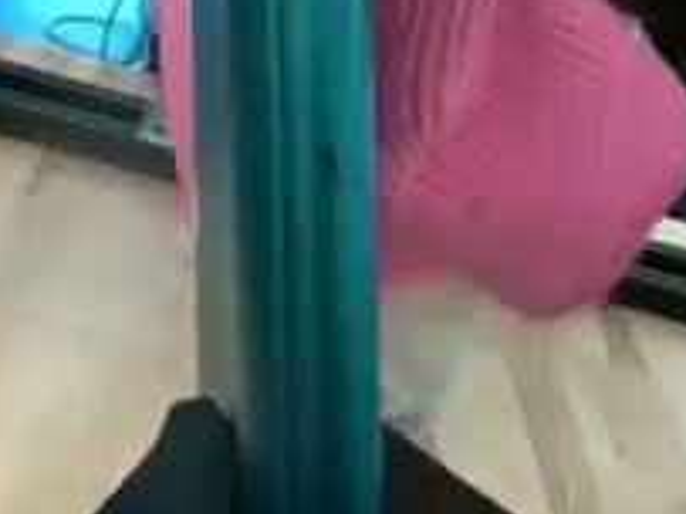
The dark phone located at (285, 62) — depth? Reply in plain English. -> About 8.4 cm.
Estimate the camera's range to the spot at (62, 25). Reply in plain English. -> 292.1 cm from the camera.
Say the depth of the spot at (630, 346). Reply in plain English. -> 63.9 cm.
